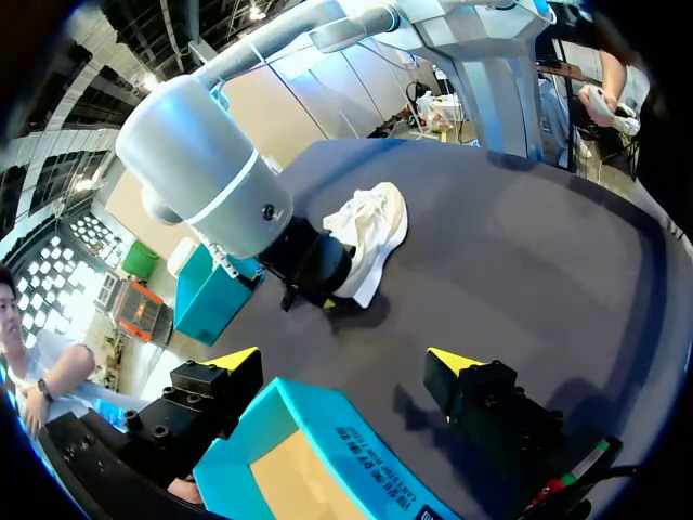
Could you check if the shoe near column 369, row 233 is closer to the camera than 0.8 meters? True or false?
true
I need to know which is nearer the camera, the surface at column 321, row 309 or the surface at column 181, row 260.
the surface at column 321, row 309
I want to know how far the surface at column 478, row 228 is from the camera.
Roughly 0.37 meters.
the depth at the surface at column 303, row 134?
Roughly 2.11 meters.
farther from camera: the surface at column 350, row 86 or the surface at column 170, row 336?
The surface at column 170, row 336 is the more distant one.
